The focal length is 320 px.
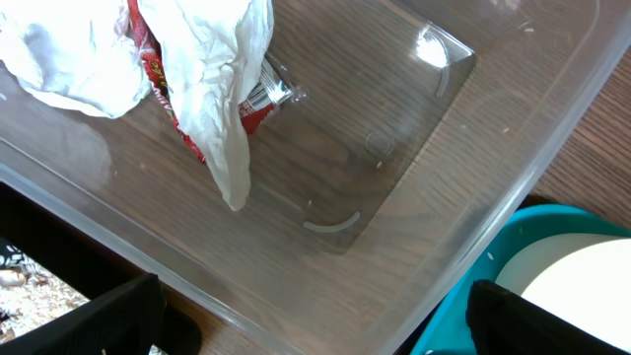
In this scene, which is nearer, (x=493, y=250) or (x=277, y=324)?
(x=493, y=250)

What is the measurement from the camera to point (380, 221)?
0.216 metres

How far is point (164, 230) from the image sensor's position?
0.227 meters

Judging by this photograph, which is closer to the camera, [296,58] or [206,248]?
[296,58]

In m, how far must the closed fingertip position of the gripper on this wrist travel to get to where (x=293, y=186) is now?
0.124

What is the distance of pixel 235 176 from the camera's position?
164 mm

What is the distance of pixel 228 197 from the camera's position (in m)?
0.161

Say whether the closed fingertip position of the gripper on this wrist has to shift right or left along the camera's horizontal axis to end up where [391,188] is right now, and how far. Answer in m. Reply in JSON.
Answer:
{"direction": "right", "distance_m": 0.050}

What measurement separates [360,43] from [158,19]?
0.114 m

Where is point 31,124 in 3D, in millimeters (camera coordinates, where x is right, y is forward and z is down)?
(-198, 219, -37)

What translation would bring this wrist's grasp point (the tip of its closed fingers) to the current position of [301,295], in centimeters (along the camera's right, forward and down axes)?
(-1.0, 13.3, 5.0)

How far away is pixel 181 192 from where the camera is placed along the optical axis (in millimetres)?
221

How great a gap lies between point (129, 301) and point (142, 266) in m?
0.176

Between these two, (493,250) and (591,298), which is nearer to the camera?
(591,298)

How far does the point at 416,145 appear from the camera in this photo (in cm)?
20.6

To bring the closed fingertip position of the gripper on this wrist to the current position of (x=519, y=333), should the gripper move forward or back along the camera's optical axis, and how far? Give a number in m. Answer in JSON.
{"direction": "back", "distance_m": 0.022}

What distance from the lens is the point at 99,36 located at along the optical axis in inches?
7.28

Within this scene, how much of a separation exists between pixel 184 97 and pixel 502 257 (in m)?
0.212

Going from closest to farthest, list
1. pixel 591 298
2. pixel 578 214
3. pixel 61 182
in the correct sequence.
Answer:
1. pixel 591 298
2. pixel 578 214
3. pixel 61 182

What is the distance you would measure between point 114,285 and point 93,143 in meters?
0.102

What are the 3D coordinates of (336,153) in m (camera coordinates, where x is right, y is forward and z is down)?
(0.013, 0.210, -0.016)

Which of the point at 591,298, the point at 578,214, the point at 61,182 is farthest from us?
the point at 61,182

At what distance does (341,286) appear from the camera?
225mm

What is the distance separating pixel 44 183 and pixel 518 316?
0.287 metres

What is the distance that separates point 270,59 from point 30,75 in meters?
0.141

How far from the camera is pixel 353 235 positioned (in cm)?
21.8

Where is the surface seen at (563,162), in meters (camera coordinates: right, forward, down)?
(0.157, 0.202, -0.010)
